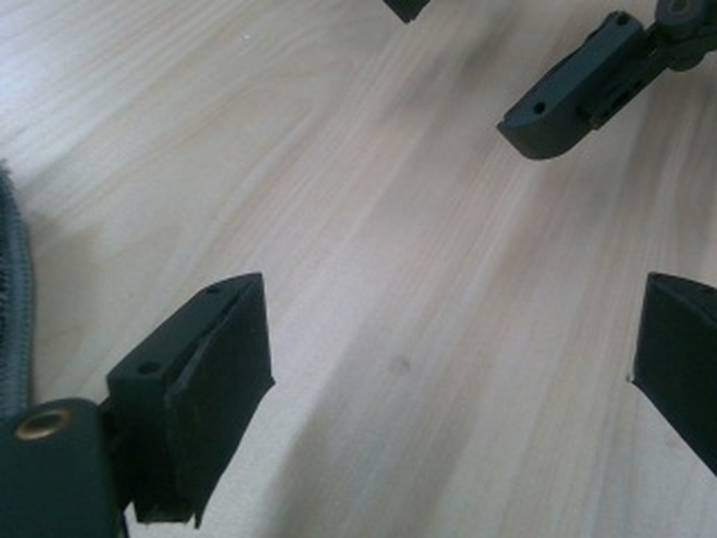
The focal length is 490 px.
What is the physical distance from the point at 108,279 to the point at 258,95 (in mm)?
93

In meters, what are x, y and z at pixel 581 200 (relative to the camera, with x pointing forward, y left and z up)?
(0.181, -0.086, 0.027)

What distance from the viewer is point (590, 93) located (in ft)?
0.39

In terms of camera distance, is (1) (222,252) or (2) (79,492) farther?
(1) (222,252)

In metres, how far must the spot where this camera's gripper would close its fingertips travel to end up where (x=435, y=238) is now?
0.06

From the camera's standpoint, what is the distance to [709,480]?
131mm

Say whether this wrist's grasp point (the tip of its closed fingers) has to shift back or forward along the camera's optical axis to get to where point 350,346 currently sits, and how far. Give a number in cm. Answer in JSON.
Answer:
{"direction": "forward", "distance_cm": 3.7}

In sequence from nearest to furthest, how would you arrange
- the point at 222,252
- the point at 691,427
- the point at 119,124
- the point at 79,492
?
1. the point at 79,492
2. the point at 691,427
3. the point at 222,252
4. the point at 119,124

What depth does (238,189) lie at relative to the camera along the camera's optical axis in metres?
0.18

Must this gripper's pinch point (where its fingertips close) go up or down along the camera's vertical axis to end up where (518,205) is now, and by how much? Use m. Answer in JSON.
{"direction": "up", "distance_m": 0.032}

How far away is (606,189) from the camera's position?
7.26 inches

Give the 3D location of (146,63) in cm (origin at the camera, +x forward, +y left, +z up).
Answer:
(20.8, 8.6, 8.4)

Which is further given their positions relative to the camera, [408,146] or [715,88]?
[715,88]

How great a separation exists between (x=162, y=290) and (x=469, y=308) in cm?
9.7

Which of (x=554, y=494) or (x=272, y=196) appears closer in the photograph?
(x=554, y=494)

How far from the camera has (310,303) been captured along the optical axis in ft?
0.51

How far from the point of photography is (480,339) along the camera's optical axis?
0.497ft

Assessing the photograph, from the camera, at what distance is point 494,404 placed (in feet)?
0.46

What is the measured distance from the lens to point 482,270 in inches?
6.46

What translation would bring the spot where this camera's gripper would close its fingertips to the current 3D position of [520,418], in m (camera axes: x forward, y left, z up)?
(0.027, -0.028, -0.037)

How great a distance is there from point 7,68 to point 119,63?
4.0 centimetres

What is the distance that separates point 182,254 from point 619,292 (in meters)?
0.15

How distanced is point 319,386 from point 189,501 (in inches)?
2.92

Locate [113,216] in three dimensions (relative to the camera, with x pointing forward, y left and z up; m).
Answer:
(0.170, 0.081, 0.018)

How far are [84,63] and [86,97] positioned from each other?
2.0 centimetres

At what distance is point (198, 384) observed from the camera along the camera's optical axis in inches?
2.86

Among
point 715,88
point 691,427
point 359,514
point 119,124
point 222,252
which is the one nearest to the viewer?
point 691,427
